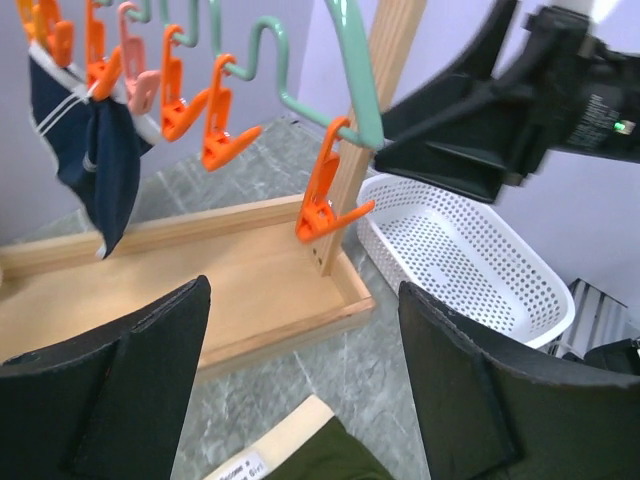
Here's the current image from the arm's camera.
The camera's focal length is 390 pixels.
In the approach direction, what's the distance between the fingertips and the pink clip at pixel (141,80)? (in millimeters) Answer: 169
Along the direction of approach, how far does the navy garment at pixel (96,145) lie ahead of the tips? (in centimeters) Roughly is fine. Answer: 21
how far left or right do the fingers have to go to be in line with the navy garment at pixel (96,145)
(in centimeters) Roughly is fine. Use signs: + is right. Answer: -20
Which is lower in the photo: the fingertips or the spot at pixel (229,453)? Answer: the spot at pixel (229,453)
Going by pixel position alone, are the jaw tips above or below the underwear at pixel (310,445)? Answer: above
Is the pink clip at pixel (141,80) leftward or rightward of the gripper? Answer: left
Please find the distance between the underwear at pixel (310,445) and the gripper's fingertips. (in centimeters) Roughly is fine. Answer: 37
